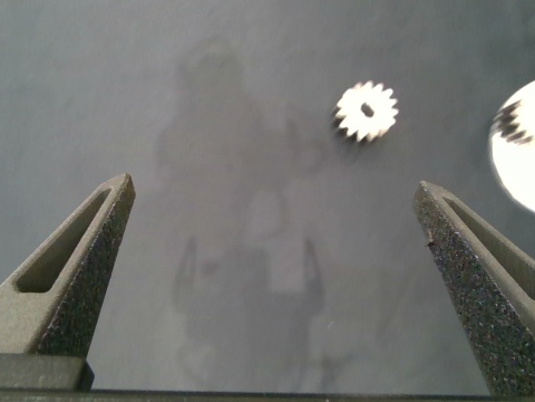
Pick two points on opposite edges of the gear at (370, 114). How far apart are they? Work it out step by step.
Real size ~ 4.9 cm
Endpoints: (347, 91), (386, 130)
Apparent size = sqrt((386 - 347)**2 + (130 - 91)**2) = 55 px
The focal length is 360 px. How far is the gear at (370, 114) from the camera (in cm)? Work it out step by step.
Distance = focal length * real size / apparent size = 360 * 4.9 / 55 = 32.1 cm
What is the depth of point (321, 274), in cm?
33.2
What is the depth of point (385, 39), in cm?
35.4
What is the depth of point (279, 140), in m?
0.343
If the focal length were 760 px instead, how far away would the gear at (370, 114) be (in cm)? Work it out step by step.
Distance = focal length * real size / apparent size = 760 * 4.9 / 55 = 67.7 cm
